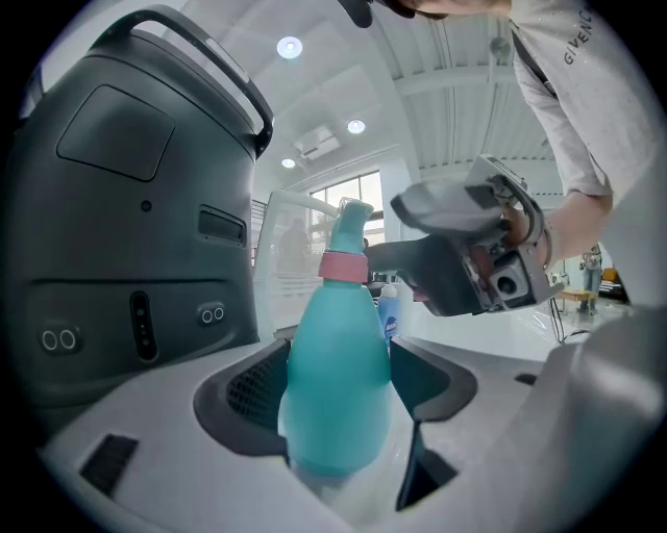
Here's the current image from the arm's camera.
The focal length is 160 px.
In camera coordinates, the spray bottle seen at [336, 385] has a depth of 7 centimetres.
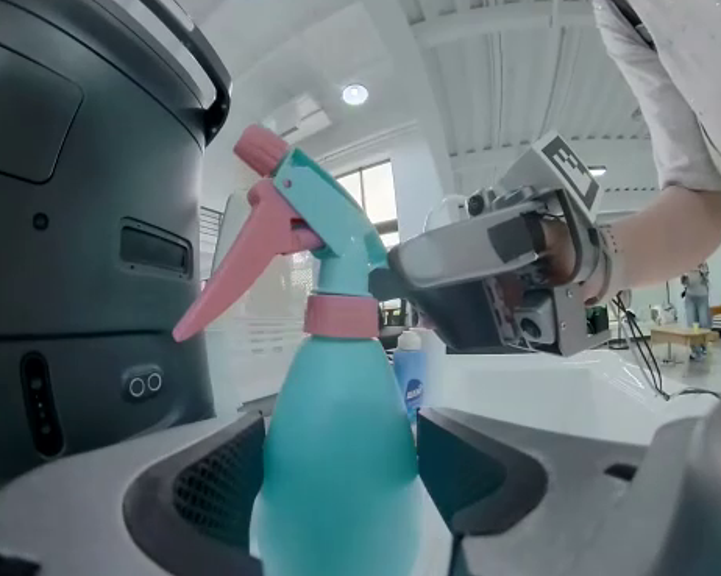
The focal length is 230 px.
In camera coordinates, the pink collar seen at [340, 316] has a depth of 8 centimetres.
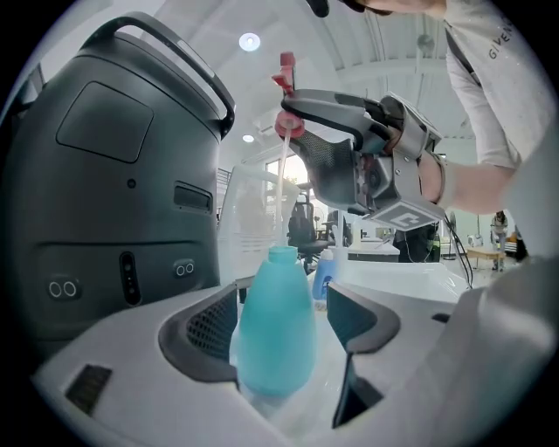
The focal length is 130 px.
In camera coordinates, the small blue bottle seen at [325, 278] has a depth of 26 centimetres.
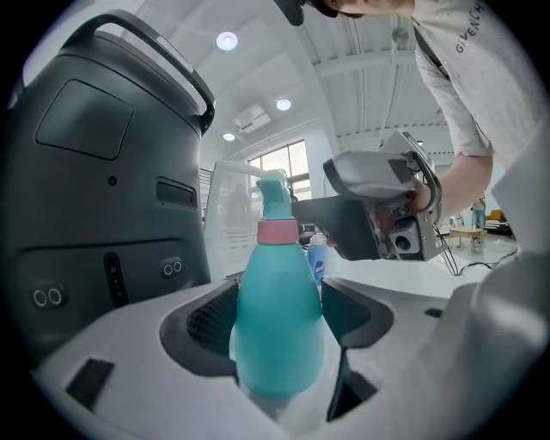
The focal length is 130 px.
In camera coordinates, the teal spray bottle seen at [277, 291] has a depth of 7 centimetres.
